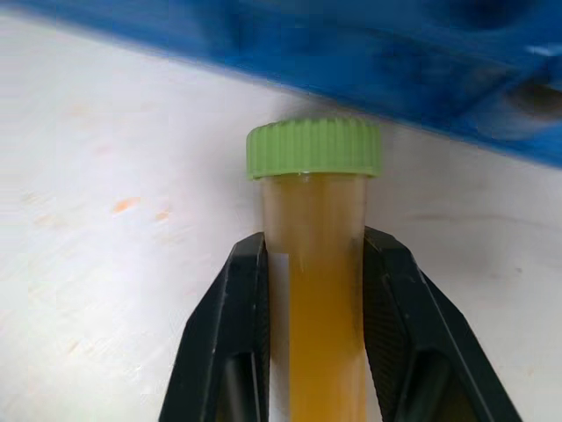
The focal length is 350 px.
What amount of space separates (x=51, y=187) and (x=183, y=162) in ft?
0.154

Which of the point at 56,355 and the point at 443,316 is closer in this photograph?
the point at 443,316

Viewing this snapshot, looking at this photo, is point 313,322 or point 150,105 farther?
point 150,105

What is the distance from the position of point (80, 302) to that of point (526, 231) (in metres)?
0.149

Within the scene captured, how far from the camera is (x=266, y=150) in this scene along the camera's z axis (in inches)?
3.12

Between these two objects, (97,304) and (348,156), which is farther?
(97,304)

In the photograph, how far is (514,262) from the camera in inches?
4.34

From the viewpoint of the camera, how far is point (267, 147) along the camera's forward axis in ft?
0.259

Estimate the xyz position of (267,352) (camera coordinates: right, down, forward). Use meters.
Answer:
(-0.002, 0.031, 0.076)

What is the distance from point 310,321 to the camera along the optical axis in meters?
0.080

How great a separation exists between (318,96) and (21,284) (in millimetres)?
118

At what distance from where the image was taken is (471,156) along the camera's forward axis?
0.348ft

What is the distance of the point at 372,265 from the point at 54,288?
10.5 centimetres

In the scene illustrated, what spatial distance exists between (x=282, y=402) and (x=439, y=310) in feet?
0.148

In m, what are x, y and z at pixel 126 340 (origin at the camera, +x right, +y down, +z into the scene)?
(-0.050, 0.044, 0.116)

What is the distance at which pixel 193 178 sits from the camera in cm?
11.6

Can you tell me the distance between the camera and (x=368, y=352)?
8.1cm

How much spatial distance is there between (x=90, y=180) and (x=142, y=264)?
0.110 feet

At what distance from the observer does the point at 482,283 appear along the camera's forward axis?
10.9cm

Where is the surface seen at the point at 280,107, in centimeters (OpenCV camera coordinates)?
(0.1, -3.3, 11.3)

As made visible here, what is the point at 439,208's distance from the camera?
10.5 centimetres
